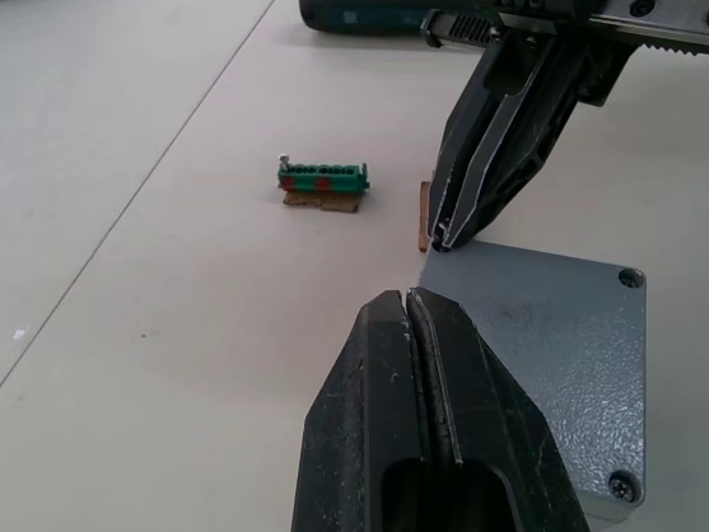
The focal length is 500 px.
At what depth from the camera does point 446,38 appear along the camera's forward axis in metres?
0.211

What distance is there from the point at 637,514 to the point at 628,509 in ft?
0.041

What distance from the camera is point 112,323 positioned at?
21.2cm

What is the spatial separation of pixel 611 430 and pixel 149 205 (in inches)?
8.82

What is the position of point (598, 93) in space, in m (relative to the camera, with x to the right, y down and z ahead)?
(0.083, -0.059, 0.169)

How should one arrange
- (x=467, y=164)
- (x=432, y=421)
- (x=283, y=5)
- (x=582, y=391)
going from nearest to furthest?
(x=432, y=421) < (x=582, y=391) < (x=467, y=164) < (x=283, y=5)

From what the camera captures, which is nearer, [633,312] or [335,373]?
[335,373]

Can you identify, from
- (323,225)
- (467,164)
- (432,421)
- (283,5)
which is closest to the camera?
(432,421)

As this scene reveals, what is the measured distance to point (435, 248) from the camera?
0.167m

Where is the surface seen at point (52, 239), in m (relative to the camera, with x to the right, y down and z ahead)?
(-0.151, -0.013, 0.249)

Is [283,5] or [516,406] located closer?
[516,406]

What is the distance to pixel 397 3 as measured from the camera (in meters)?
0.296

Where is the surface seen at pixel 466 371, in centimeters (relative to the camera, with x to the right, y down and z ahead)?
(1.5, 1.4, 6.6)

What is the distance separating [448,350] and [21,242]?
0.258 meters

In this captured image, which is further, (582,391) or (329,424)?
(582,391)

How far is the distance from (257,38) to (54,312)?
218 mm

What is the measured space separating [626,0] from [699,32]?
0.074 ft

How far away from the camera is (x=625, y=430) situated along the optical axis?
0.114 meters

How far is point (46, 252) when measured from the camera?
24.4cm

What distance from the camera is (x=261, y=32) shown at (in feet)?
1.111

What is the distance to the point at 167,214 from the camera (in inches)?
9.75

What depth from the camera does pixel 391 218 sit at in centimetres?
20.2

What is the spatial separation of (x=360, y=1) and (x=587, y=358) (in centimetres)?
26.1
